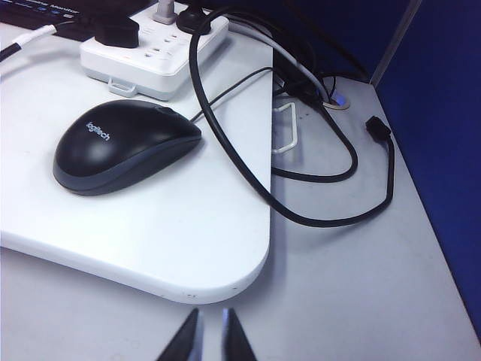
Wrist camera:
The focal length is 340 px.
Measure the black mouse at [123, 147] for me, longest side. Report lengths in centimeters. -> 9.5 cm
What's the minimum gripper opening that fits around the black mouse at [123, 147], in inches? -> 2.3 in
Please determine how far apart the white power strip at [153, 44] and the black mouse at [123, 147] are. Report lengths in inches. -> 6.3 in
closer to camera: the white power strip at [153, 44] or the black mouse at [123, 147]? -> the black mouse
